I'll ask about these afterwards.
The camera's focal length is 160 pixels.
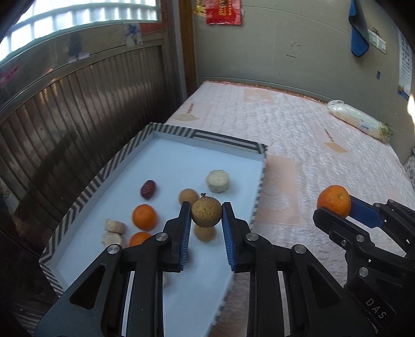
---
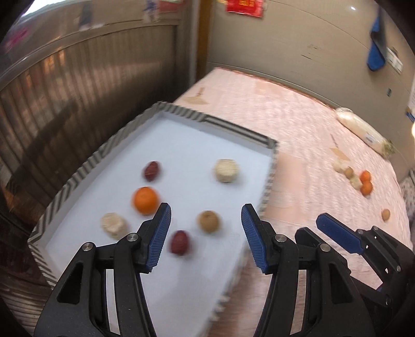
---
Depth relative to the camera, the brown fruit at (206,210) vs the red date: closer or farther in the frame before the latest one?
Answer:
closer
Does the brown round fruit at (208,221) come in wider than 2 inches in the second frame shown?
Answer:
No.
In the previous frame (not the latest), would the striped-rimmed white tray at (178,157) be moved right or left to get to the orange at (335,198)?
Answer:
right
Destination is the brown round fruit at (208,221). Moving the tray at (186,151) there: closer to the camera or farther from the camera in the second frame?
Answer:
closer
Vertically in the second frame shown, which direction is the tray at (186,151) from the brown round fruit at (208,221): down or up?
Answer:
up
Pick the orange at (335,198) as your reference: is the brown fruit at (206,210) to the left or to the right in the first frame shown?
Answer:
left
